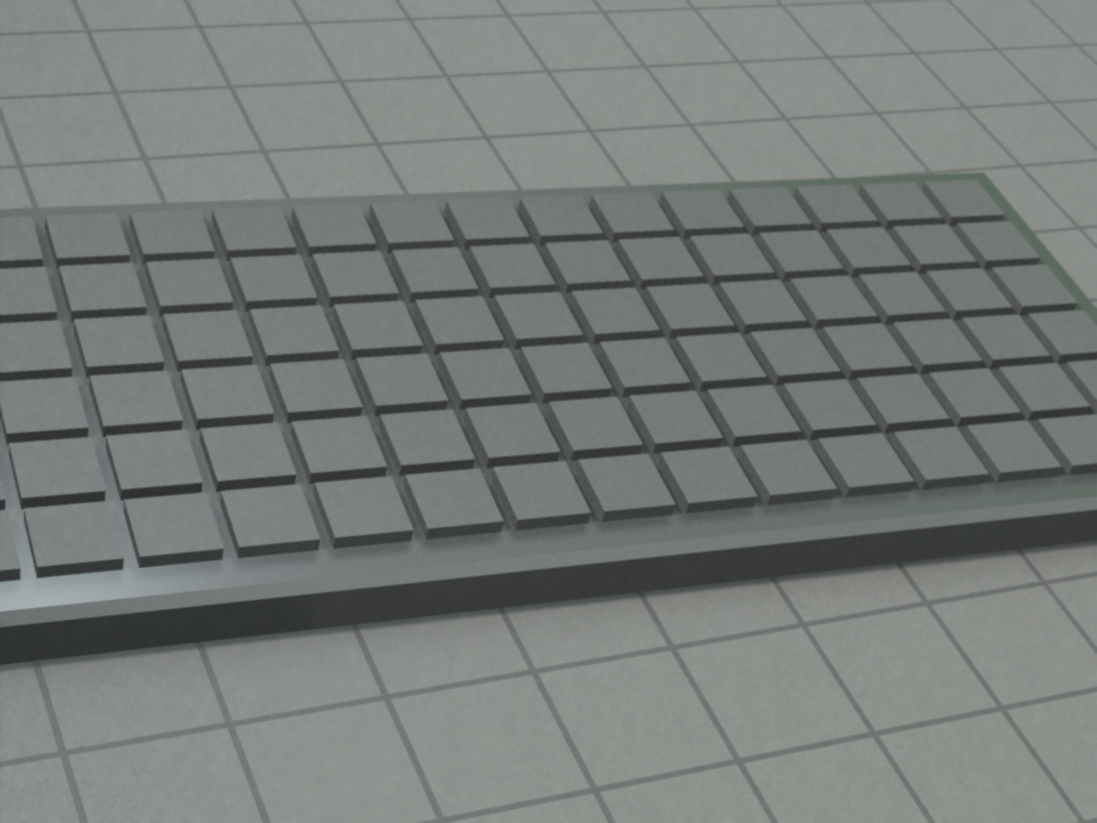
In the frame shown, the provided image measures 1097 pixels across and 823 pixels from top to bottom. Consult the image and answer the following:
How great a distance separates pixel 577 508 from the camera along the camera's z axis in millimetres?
435

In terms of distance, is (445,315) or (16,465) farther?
(445,315)

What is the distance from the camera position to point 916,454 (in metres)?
0.470

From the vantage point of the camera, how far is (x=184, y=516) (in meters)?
0.412

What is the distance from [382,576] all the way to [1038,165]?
0.284 meters

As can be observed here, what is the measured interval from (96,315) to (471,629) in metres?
0.108

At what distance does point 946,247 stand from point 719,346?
84mm

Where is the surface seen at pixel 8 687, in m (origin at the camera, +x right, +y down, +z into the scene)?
(-0.099, 0.051, 0.393)

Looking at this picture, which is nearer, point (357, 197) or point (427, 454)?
point (427, 454)

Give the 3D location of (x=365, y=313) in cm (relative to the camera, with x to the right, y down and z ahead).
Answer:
(-4.1, -2.2, 47.3)

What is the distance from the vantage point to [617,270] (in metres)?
0.504

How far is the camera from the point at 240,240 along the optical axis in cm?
48.5

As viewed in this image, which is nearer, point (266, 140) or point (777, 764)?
point (777, 764)

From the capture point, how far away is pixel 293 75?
1.894 feet

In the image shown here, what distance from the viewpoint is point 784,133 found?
0.602 m

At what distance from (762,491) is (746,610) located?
26mm

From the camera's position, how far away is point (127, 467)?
42.0cm

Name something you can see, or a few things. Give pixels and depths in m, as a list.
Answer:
- keyboard (520, 400): 0.462 m
